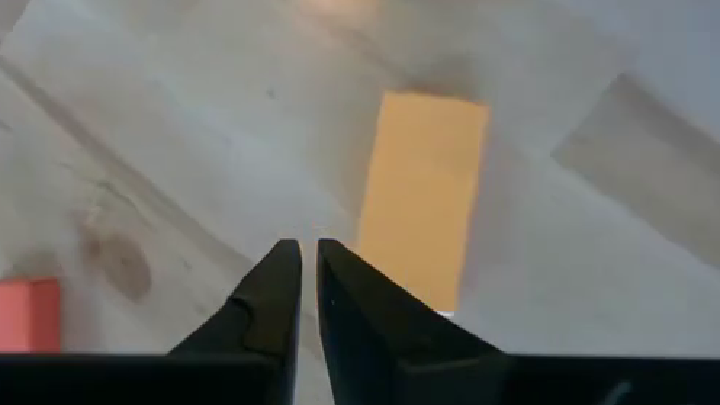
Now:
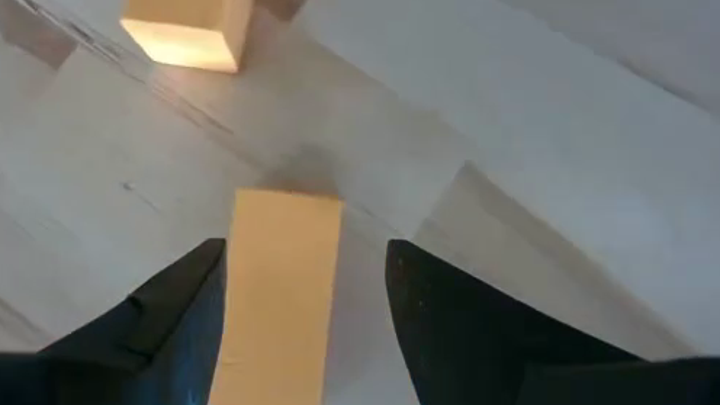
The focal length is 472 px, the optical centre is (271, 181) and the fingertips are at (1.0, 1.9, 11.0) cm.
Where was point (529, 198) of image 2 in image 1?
[691, 110]
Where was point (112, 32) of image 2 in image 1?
out of view
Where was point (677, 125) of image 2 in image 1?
out of view
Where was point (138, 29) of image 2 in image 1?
out of view
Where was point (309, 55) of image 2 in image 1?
out of view
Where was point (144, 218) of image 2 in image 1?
[287, 123]
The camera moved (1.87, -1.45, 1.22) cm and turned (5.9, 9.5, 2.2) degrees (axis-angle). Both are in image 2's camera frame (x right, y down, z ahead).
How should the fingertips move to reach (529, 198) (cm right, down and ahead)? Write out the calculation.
Same point in image 1: (691, 110)
Lens distortion: small
With the camera's turn undone = (691, 110) rotated by (-5.9, -9.5, -2.2) degrees = (563, 152)
Disparity in y = 152 - 198 = -46 px
Pixels from centre = 152 - 181 = -29 px
Depth = (focal length * move down - pixels from centre * move ahead) / disparity = (472 * (-1.45) - (-29) * 1.22) / (-46) = (-684.4 - (-35.38)) / (-46) = -649.02 / (-46) = 14.1 cm
Right of the camera = (x - centre x) * depth / focal length = (529 - 271) * 14.1 / 472 = 7.7 cm
Down from the camera = (y - centre y) * depth / focal length = (198 - 181) * 14.1 / 472 = 0.5 cm
From the fingertips = (right, down, depth) - fingertips = (7.7, 0.5, 14.1) - (1.0, 1.9, 11.0) = (6.7, -1.4, 3.1) cm
Between the fingers? no
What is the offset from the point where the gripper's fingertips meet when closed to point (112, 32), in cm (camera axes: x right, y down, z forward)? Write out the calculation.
Same point in image 1: out of view, so can't triangulate
Depth ≈ 16.0 cm
Right of the camera = (x - centre x) * depth / focal length = (112 - 271) * 16.0 / 472 = -5.4 cm
Down from the camera = (y - centre y) * depth / focal length = (32 - 181) * 16.0 / 472 = -5.1 cm
From the fingertips = (right, down, depth) - fingertips = (-5.4, -5.1, 16.0) - (1.0, 1.9, 11.0) = (-6.4, -7.0, 5.0) cm
Between the fingers? no
